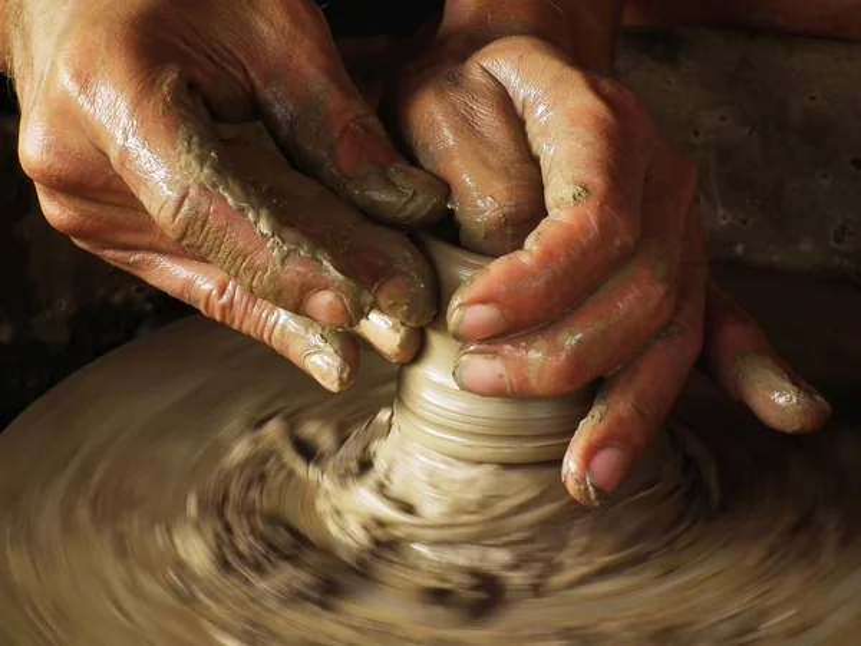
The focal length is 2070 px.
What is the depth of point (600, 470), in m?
0.683
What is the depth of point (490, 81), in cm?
73.1
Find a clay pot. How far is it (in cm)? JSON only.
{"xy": [469, 411], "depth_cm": 71.0}
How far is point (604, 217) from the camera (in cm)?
66.8
